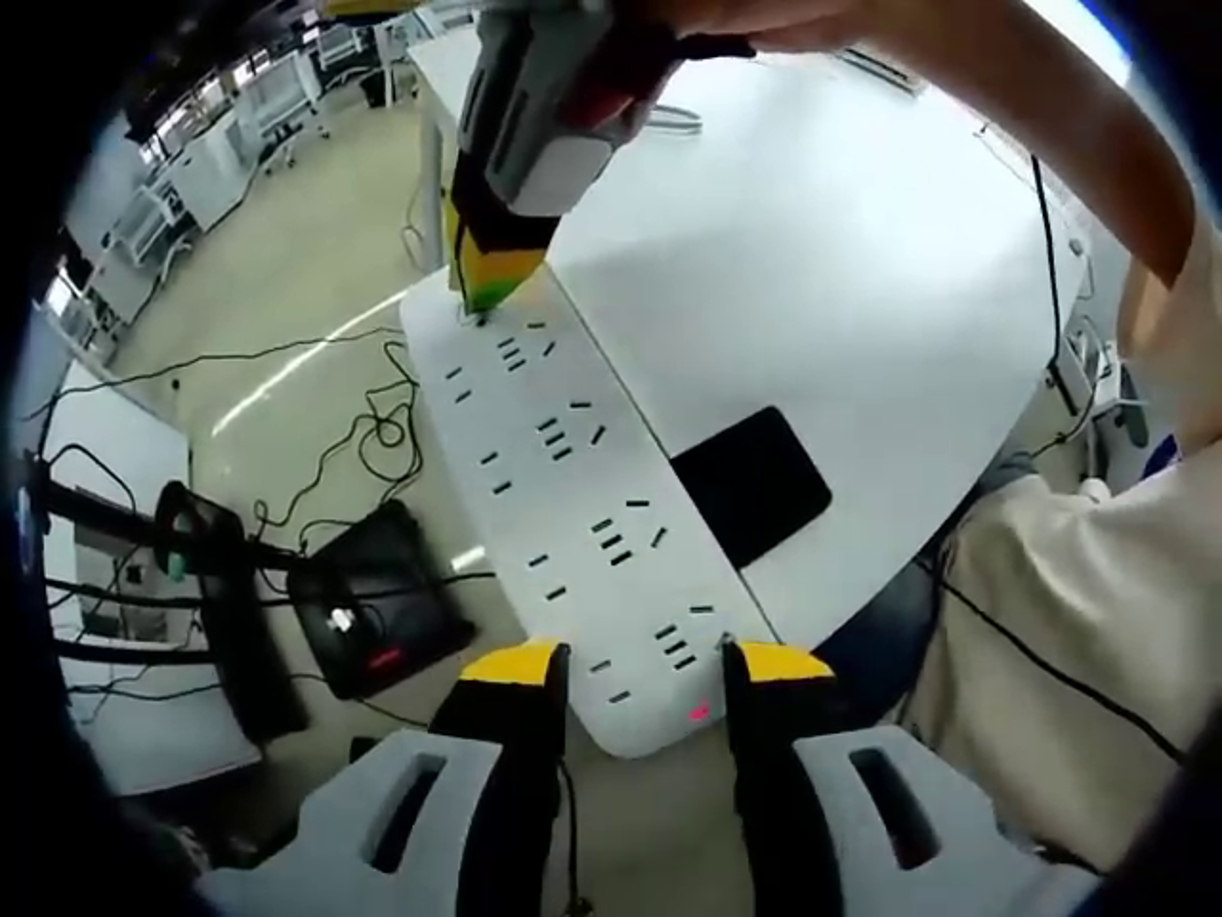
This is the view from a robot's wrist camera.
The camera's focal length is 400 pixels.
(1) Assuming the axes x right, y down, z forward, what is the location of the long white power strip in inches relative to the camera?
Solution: (-1.1, 0.3, 5.4)
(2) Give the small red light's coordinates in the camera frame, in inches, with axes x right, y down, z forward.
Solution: (0.7, 3.4, 4.6)
